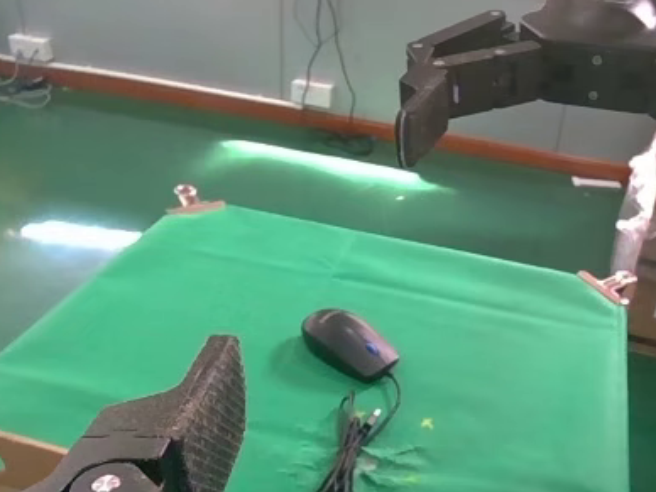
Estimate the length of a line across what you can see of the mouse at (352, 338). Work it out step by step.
True size ≈ 5.5 cm
Endpoints: (333, 366), (365, 322)
Apparent size = √((365 - 333)² + (366 - 322)²) = 54 px
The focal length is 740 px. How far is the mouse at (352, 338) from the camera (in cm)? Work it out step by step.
Distance from the camera = focal length · true size / apparent size = 740 · 5.5 / 54 = 75.4 cm
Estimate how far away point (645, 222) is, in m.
1.865
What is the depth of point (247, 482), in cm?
58.6
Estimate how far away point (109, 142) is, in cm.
297.0
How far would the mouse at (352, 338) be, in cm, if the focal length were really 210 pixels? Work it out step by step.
Distance from the camera = focal length · true size / apparent size = 210 · 5.5 / 54 = 21.4 cm
